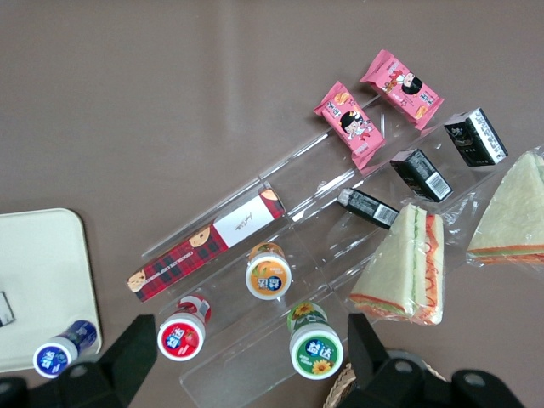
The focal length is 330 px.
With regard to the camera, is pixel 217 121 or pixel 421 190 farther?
pixel 217 121

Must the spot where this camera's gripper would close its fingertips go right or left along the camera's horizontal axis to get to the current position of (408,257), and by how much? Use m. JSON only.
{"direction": "right", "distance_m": 0.150}

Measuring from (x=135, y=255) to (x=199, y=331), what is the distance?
8.74 inches

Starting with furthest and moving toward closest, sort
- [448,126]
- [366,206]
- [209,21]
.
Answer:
[209,21], [448,126], [366,206]

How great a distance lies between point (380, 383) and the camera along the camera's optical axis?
8.7 centimetres

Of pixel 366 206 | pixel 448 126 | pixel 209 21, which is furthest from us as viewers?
pixel 209 21

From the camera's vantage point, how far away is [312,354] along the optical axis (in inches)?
13.21

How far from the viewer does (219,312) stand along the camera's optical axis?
54.6 centimetres

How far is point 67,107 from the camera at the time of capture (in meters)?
0.525

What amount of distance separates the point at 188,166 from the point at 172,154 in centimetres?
3.1

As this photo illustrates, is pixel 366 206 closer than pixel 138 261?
Yes

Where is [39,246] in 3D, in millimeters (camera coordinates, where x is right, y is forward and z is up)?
(-393, 539, -71)

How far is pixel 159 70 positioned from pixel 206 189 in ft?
0.674

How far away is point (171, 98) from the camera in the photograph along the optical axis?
1.737 feet

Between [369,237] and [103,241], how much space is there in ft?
1.474

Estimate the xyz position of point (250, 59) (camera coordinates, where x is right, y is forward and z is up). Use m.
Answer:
(-0.041, 0.529, 0.234)

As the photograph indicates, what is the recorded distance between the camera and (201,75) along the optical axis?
52.8 centimetres

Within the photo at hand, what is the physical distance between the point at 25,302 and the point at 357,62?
68.4cm

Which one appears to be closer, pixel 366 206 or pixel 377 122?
pixel 366 206

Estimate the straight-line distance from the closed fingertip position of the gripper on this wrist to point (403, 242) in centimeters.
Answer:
26.0

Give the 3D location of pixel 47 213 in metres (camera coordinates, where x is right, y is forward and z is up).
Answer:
(-0.376, 0.533, -0.015)

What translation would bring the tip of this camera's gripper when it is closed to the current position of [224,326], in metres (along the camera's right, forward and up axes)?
(-0.077, 0.399, -0.154)

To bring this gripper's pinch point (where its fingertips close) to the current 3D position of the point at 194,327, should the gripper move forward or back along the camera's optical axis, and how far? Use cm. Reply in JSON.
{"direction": "forward", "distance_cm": 23.8}

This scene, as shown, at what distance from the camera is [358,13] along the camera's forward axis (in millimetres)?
529

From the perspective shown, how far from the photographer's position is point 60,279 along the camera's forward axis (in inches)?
21.51

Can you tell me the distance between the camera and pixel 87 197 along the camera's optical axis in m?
0.538

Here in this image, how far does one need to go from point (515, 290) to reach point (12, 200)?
2.882ft
